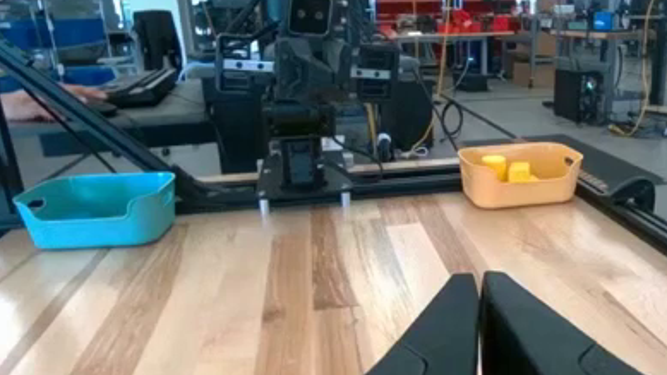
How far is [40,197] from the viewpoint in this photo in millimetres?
709

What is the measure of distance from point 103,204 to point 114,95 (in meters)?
0.52

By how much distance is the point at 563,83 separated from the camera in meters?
5.00

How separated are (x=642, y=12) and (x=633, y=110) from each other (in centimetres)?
89.3

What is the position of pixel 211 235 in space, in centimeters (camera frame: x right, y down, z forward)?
(-13.8, 5.7, 68.0)

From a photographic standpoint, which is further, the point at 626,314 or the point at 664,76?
the point at 664,76

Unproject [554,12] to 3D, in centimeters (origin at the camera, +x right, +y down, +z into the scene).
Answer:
(192.8, -153.0, 461.6)

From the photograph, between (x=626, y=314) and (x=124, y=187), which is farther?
(x=124, y=187)

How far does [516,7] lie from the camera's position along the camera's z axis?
4.74 meters

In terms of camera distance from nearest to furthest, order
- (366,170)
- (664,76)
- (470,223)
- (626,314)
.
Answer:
1. (626,314)
2. (470,223)
3. (366,170)
4. (664,76)

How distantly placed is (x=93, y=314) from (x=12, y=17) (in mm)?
4975

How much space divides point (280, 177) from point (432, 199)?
21.7cm

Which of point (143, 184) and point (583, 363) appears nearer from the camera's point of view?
point (583, 363)

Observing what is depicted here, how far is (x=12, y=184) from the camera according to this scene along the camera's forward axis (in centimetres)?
73.5

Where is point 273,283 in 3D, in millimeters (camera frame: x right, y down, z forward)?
(-55, 93, 546)

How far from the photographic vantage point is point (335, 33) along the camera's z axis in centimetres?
60.3

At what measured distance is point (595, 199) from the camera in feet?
2.17

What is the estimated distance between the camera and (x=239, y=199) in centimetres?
75.4

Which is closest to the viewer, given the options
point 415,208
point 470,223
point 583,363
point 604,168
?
point 583,363

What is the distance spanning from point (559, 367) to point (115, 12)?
16.869ft

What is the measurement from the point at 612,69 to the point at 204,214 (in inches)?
192.57

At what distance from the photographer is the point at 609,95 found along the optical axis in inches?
186.83

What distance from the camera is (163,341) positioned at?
0.47 metres
